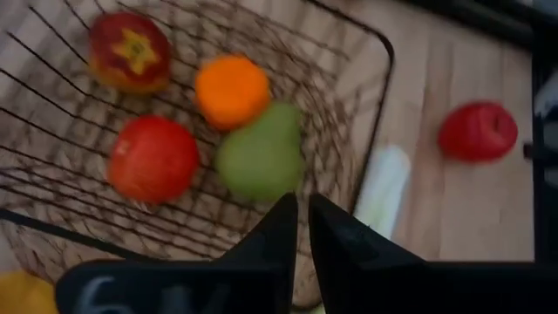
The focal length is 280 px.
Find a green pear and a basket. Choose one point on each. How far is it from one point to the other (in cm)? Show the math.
Green pear: pixel (260, 161), depth ≈ 24.0 cm
Basket: pixel (72, 223), depth ≈ 26.2 cm
Offset across the image ≈ 18.7 cm
Depth offset = 26.2 - 24.0 = 2.2 cm
Straight-line distance = sqrt(offset across the image^2 + depth offset^2) = sqrt(18.7^2 + 2.2^2) = 18.8 cm
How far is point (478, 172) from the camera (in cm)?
39.6
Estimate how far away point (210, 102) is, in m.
0.26
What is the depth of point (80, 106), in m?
0.28
